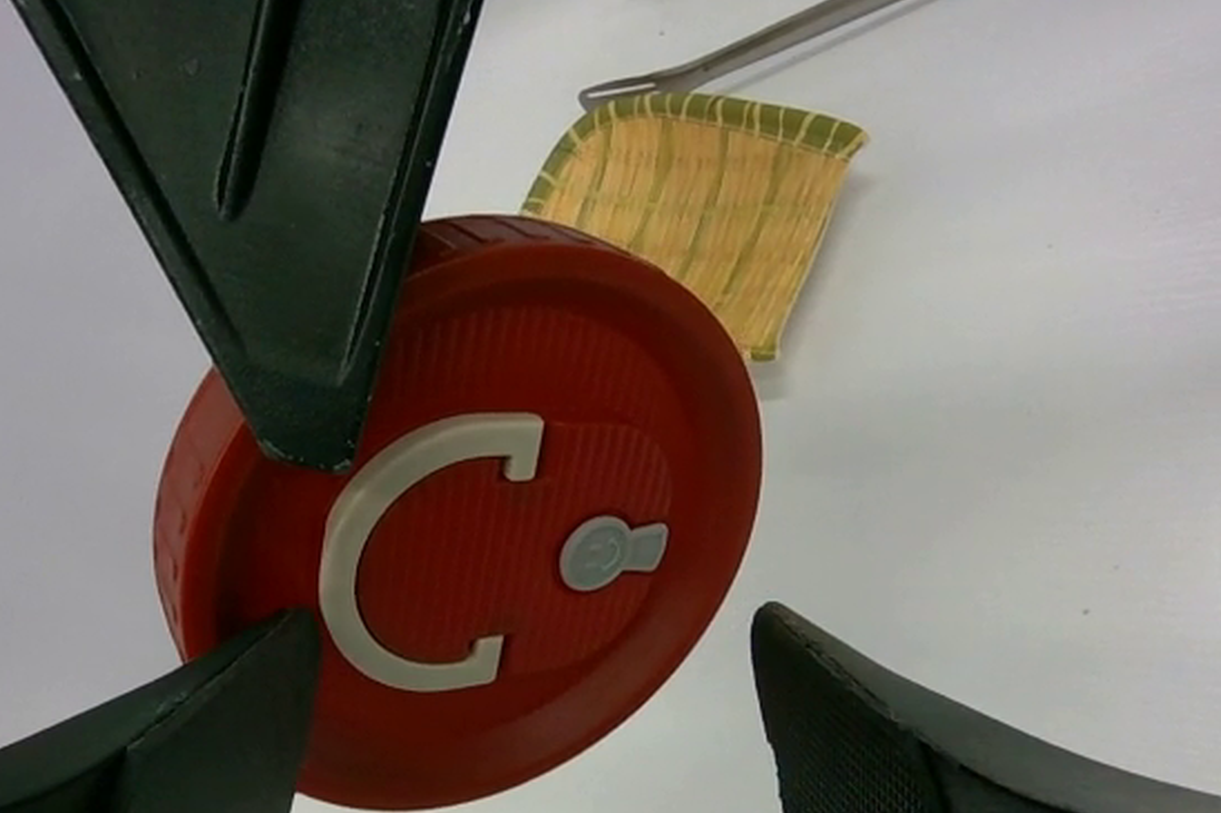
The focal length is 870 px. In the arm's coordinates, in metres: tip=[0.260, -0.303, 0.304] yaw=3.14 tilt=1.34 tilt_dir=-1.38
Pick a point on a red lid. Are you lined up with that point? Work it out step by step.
Red lid: at (522, 553)
Spot straight below the gripper: (971, 775)
Error right in the image: about -0.005 m
Error up in the image: about 0.016 m
Image right, in the arm's axes = (cos(yaw), sin(yaw)) = (cos(3.14), sin(3.14)) = (-1.000, 0.002)
Image up, in the arm's axes = (-sin(yaw), cos(yaw)) = (-0.002, -1.000)
Move = error right * image right + error up * image up = -0.005 * (-1.000, 0.002) + 0.016 * (-0.002, -1.000) = (0.005, -0.016) m
Target = tip + move = (0.260, -0.303) + (0.005, -0.016) = (0.265, -0.319) m
Distance to move = sqrt(0.005^2 + (-0.016)^2) = 0.017 m
Lined up (within 0.02 m)? 0.017 < 0.02, so yes
